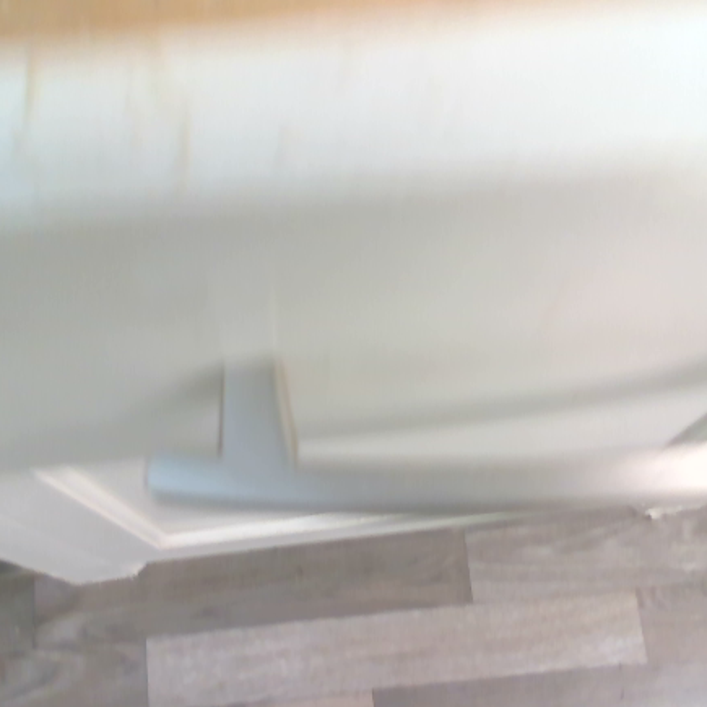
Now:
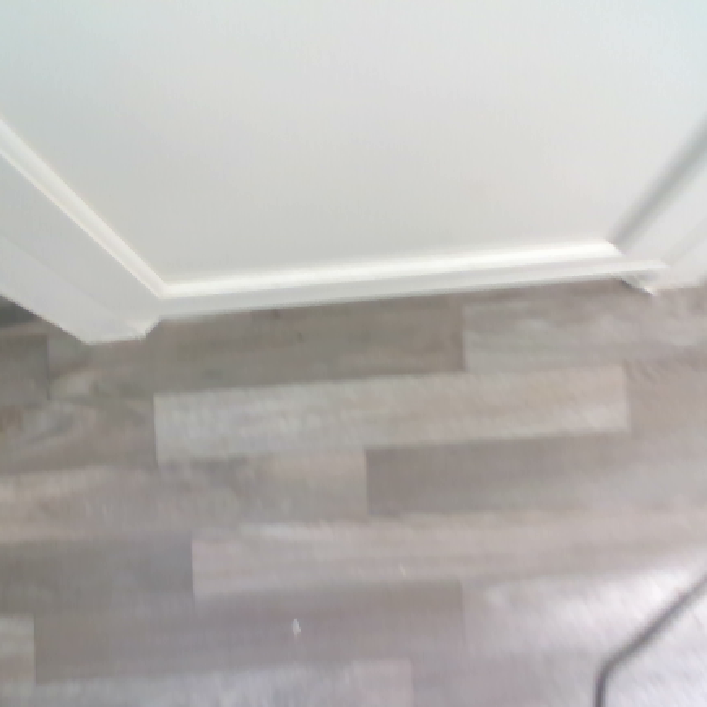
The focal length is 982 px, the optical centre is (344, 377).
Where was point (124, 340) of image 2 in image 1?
[115, 579]
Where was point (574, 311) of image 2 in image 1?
[580, 536]
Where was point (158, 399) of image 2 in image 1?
[151, 642]
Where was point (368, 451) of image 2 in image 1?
[375, 693]
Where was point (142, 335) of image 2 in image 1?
[134, 574]
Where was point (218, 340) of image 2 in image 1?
[214, 576]
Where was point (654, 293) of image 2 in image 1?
[655, 516]
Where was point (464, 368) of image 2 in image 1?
[470, 599]
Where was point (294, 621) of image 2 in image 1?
out of view
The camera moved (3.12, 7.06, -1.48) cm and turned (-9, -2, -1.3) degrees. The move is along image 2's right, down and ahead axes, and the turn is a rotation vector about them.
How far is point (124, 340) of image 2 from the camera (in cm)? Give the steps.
Match in image 1: (115, 579)
Lens distortion: small
Corrected for the turn = (115, 579) rotated by (9, 2, 1.3) degrees = (152, 416)
Shift in y = 416 - 340 = 76 px
Pixels from centre = 416 - 377 = 39 px
Depth = (focal length · move down - pixels from centre · move ahead) / shift = (982 · 7.06 - 39 · (-1.48)) / 76 = (6932.92 - (-57.72)) / 76 = 6990.64 / 76 = 92.0 cm
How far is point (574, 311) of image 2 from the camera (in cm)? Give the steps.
Match in image 1: (580, 536)
Lens distortion: small
Corrected for the turn = (580, 536) rotated by (9, 2, 1.3) degrees = (611, 387)
Shift in y = 387 - 311 = 76 px
Pixels from centre = 387 - 377 = 10 px
Depth = (focal length · move down - pixels from centre · move ahead) / shift = (982 · 7.06 - 10 · (-1.48)) / 76 = (6932.92 - (-14.8)) / 76 = 6947.72 / 76 = 91.4 cm
